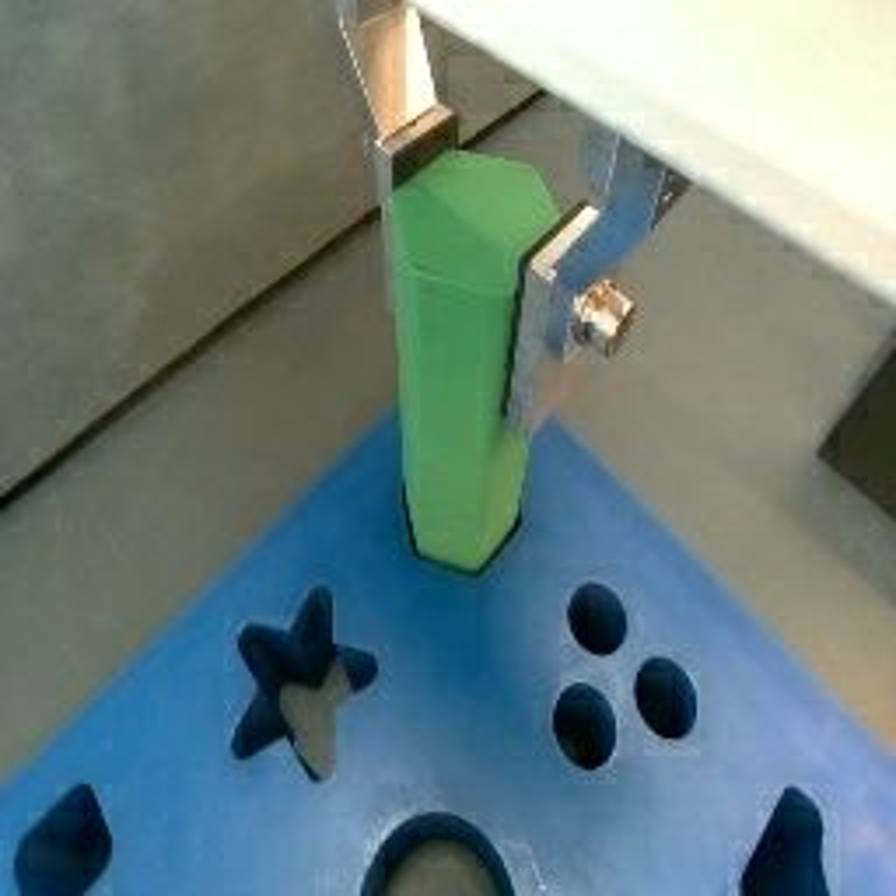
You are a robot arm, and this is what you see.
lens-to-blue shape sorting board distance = 7 inches.
